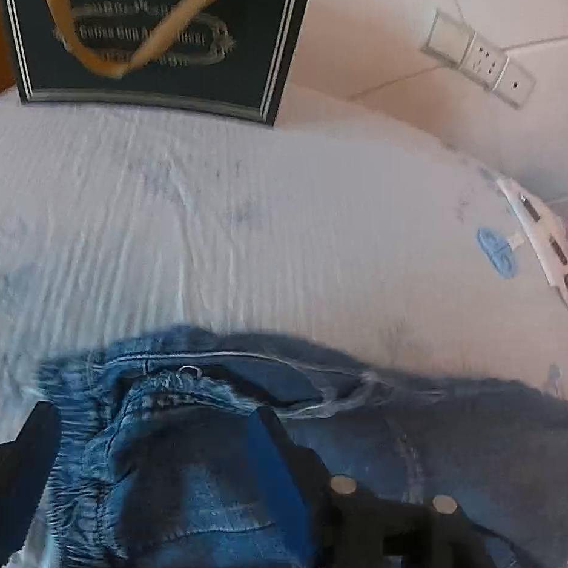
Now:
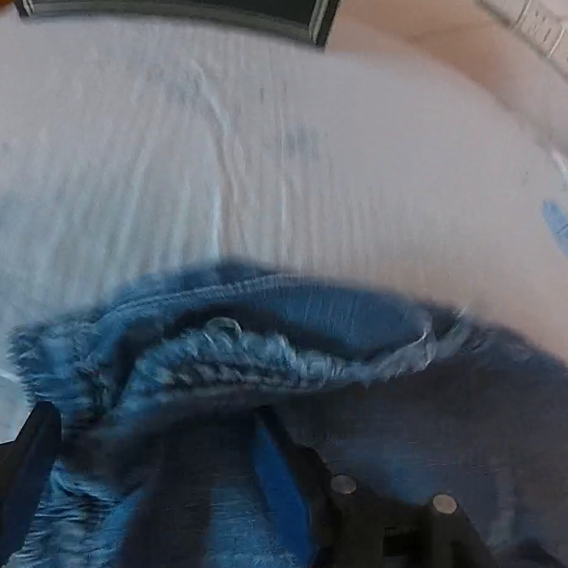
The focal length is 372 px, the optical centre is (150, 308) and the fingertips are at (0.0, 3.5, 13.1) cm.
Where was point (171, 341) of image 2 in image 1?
[152, 378]
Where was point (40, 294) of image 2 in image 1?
[58, 339]
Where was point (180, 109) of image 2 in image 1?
[154, 193]
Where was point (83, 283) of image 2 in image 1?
[88, 331]
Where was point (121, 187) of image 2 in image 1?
[112, 259]
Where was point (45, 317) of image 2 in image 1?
[62, 355]
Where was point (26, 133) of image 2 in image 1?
[36, 213]
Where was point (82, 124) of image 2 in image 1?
[80, 208]
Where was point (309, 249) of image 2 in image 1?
[250, 302]
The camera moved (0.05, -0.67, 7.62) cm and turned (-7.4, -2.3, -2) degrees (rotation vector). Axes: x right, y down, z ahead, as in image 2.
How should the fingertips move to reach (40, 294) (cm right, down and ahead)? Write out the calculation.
Same point in image 1: (58, 339)
Lens distortion: small
With the camera's turn undone = (58, 339) rotated by (7.4, 2.3, 2) degrees = (74, 288)
Disparity in x = 74 - 40 = 34 px
Pixels from centre = 74 - 150 = -76 px
Depth = (focal length * move right - pixels from centre * move ahead) / disparity = (372 * 0.05 - (-76) * 7.62) / 34 = (18.6 - (-579.12)) / 34 = 597.72 / 34 = 17.6 cm
Right of the camera = (x - centre x) * depth / focal length = (40 - 150) * 17.6 / 372 = -5.2 cm
Down from the camera = (y - centre y) * depth / focal length = (294 - 308) * 17.6 / 372 = -0.7 cm
Offset = (right, down, depth) - fingertips = (-5.2, -0.7, 17.6) - (0.0, 3.5, 13.1) = (-5.2, -4.2, 4.5) cm
Between the fingers? no
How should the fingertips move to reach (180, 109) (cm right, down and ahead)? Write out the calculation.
Same point in image 1: (154, 193)
Lens distortion: too large to triangulate
Depth by eye ≈ 21.7 cm
Right of the camera ≈ 1.9 cm
Down from the camera ≈ -13.0 cm
Offset = (right, down, depth) - fingertips = (1.9, -13.0, 21.7) - (0.0, 3.5, 13.1) = (1.9, -16.5, 8.6) cm
Between the fingers? no
